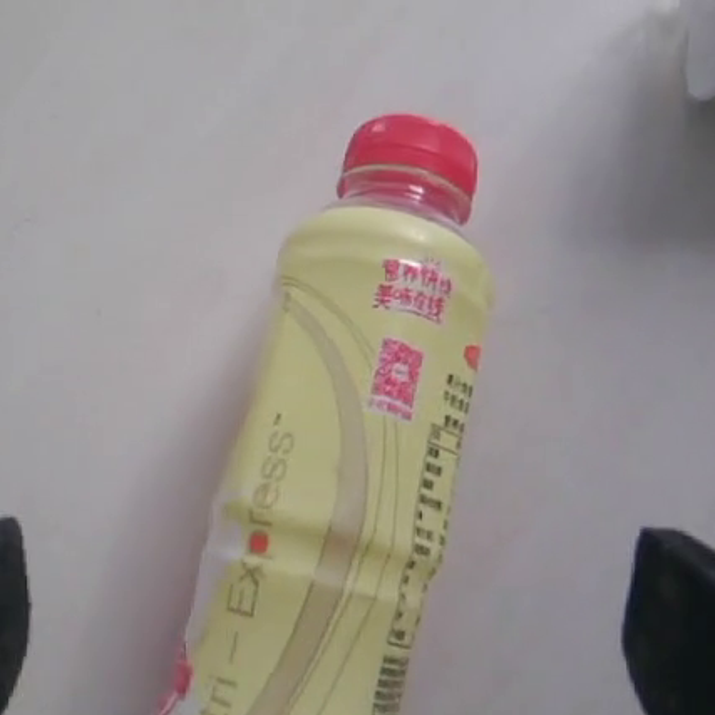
1. How much does the wrist need to advance for the fingertips to be even with the red cap at column 411, row 141?
Roughly 138 millimetres
2. Wrist camera view: which way, up or down, to aim the gripper at the red cap at column 411, row 141?
Up
3. Which way, and how far, should the hand shift sideways to be centered on the red cap at column 411, row 141?
Right: 21 millimetres
4. Is the separation between the bottle at column 325, row 545 and the tool tip below 100 millimetres?
Yes
